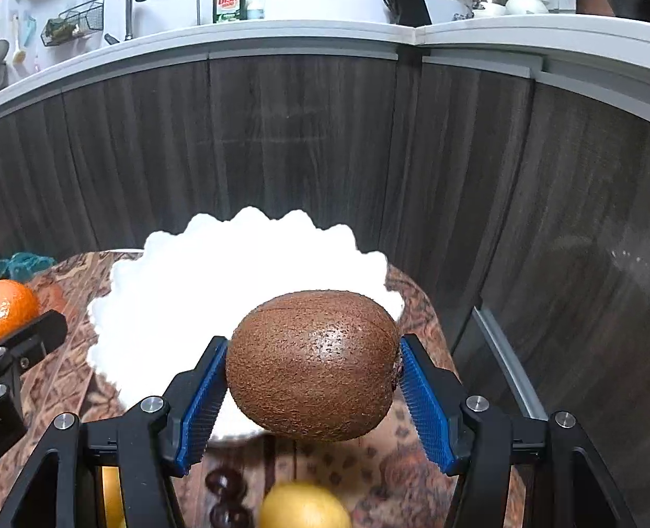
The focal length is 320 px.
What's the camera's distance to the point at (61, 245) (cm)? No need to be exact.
About 75 centimetres.

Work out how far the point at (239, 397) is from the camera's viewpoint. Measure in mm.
That's 96 millimetres.

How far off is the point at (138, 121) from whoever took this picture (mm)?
That's 586 millimetres.

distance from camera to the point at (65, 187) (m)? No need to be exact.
Looks like 0.65 metres.

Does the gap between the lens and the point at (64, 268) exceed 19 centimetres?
Yes

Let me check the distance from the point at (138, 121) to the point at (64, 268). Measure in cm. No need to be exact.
Just about 39 centimetres.

